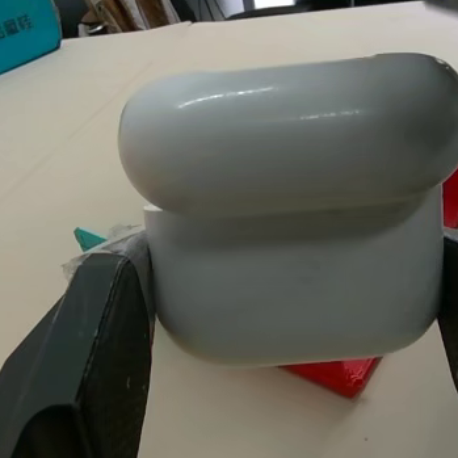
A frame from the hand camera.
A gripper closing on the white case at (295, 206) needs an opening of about 0.049 m.
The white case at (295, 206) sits 0.077 m from the camera.
